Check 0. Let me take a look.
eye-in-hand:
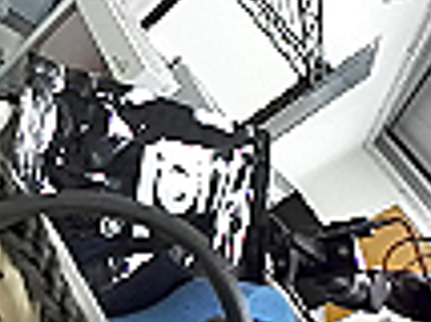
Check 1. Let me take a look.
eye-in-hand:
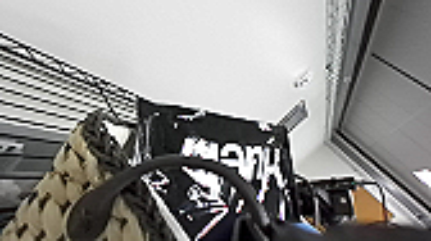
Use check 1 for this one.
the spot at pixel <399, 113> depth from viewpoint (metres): 2.15
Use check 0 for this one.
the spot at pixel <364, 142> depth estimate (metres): 3.95
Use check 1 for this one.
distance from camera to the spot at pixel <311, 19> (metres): 1.02
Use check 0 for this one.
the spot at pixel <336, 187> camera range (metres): 3.92
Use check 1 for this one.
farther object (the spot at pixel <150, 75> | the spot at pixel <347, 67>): spot at pixel <347, 67>
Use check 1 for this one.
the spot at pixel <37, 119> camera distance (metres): 0.59
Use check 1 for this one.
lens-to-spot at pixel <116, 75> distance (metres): 0.65
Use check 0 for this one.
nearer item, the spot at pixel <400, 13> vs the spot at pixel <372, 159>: spot at pixel <400, 13>
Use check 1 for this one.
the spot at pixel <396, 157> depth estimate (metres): 2.94
